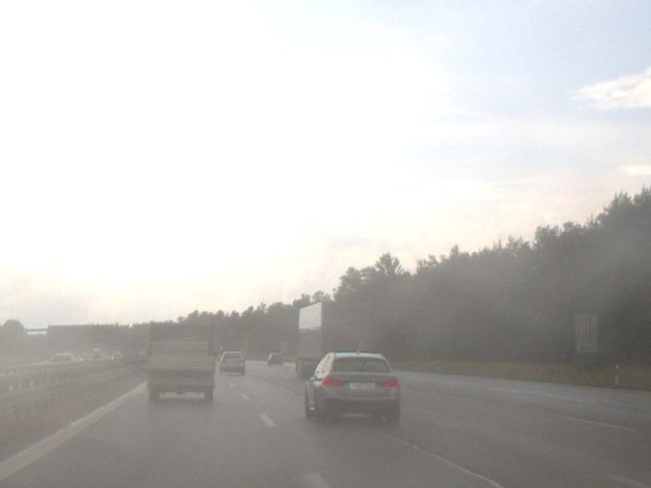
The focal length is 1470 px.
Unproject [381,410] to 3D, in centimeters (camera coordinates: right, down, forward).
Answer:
(115, 324, 3004)

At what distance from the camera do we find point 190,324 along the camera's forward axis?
147 feet

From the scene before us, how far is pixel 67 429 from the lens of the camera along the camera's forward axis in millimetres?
27205

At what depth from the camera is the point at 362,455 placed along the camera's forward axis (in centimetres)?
2986

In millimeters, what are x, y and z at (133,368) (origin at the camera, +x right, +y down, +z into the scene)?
(-5611, 3445, 42512)

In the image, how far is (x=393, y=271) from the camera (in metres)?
75.6

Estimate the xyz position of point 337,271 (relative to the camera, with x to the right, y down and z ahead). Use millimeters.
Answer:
(605, 1382, 75543)

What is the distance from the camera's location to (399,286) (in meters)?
75.6

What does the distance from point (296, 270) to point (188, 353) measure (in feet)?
104

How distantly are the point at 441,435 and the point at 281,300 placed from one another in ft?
150

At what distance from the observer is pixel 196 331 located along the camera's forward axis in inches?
1766

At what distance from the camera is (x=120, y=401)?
42.3 m

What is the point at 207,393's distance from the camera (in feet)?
139

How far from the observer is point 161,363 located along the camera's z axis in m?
42.0
